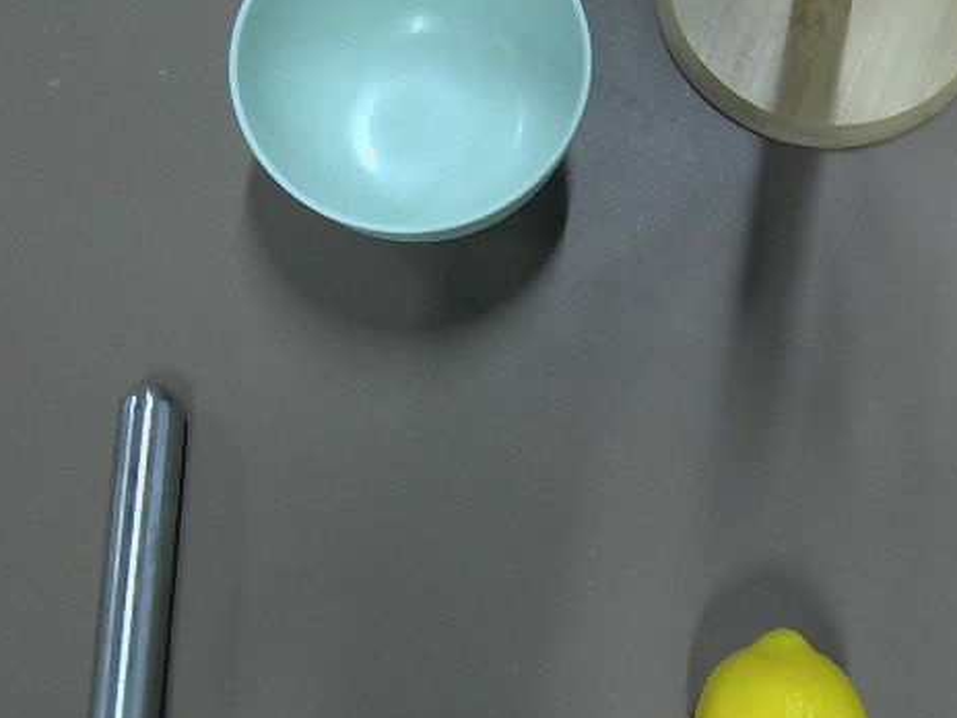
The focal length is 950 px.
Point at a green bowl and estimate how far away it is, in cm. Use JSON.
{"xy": [411, 83], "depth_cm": 40.4}
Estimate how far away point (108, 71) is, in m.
0.410
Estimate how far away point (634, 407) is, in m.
0.393
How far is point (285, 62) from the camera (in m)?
0.373
